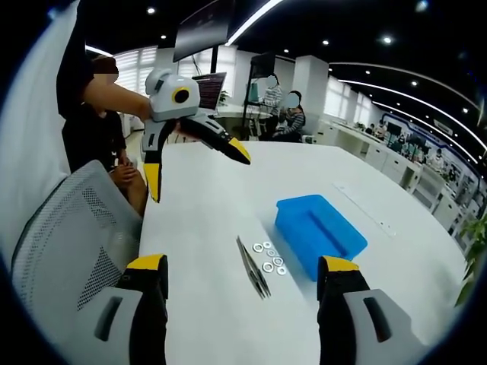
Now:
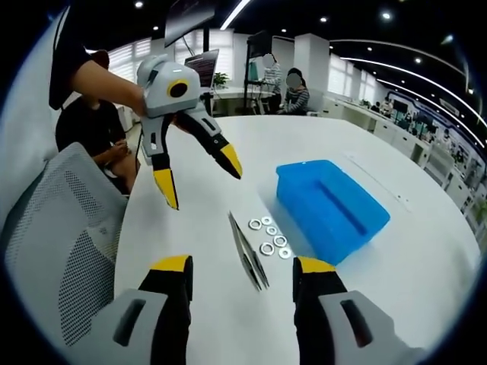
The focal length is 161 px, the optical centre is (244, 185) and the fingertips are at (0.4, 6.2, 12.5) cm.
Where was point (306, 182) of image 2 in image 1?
[300, 213]
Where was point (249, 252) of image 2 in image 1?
[254, 269]
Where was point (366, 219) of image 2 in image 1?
[347, 245]
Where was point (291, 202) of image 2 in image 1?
[287, 230]
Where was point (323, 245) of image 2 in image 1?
[311, 265]
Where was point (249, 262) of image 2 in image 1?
[255, 277]
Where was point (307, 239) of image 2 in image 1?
[299, 260]
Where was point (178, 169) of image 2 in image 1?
[180, 190]
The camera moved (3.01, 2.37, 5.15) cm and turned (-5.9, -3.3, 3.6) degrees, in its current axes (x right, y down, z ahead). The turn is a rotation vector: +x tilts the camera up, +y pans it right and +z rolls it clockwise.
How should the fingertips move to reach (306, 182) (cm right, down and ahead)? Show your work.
Same point in image 1: (300, 213)
Lens distortion: too large to triangulate
Depth ≈ 28.2 cm
Right of the camera ≈ 11.5 cm
Down from the camera ≈ -0.7 cm
From the fingertips = (right, down, depth) − fingertips = (11.5, -0.7, 28.2) − (0.4, 6.2, 12.5) = (11.1, -6.9, 15.7) cm
Between the fingers? no
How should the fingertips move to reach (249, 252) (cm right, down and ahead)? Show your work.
Same point in image 1: (254, 269)
Lens distortion: too large to triangulate
Depth ≈ 18.5 cm
Right of the camera ≈ 0.6 cm
Down from the camera ≈ 8.1 cm
From the fingertips = (right, down, depth) − fingertips = (0.6, 8.1, 18.5) − (0.4, 6.2, 12.5) = (0.2, 1.9, 6.0) cm
Between the fingers? no
